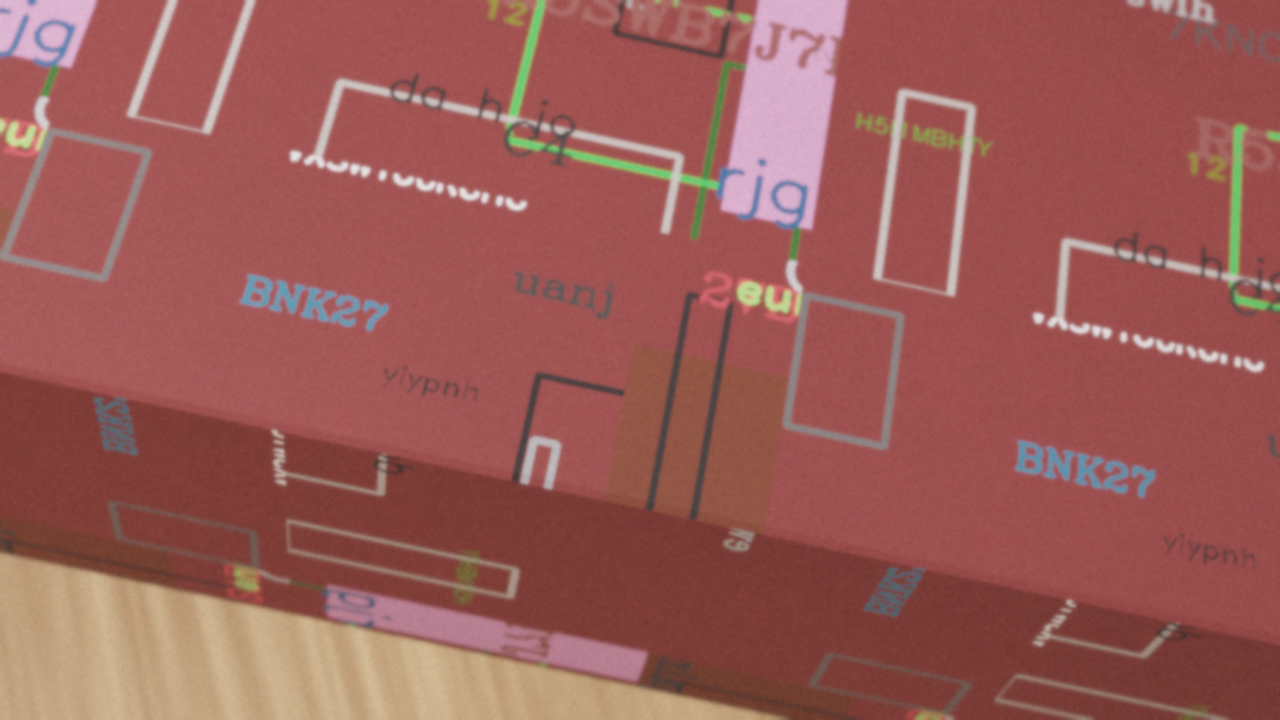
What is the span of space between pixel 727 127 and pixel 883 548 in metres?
0.061

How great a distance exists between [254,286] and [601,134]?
0.163ft

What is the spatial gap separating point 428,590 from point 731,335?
57 mm

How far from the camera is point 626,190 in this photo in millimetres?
265

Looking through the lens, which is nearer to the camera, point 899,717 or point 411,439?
point 411,439

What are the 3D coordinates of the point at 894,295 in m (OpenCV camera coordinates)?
(0.032, -0.008, 0.262)

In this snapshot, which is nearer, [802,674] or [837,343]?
[837,343]

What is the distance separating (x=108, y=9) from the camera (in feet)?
0.877

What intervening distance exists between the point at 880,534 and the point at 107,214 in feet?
0.333

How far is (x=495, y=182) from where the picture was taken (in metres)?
0.263

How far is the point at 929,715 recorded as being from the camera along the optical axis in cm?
28.6

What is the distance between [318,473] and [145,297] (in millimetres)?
30

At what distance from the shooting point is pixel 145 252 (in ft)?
0.824

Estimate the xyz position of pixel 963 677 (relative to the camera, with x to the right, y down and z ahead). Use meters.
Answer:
(0.043, 0.042, 0.272)

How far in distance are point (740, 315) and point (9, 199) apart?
0.298ft

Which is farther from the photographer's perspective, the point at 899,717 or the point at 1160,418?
the point at 899,717

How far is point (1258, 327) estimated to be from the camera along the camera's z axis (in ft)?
0.877

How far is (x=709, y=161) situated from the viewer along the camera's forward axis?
26.8 cm

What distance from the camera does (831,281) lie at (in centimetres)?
26.2

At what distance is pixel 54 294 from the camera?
9.72 inches

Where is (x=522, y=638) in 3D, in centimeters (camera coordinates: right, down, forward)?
(-1.6, 3.9, 28.7)
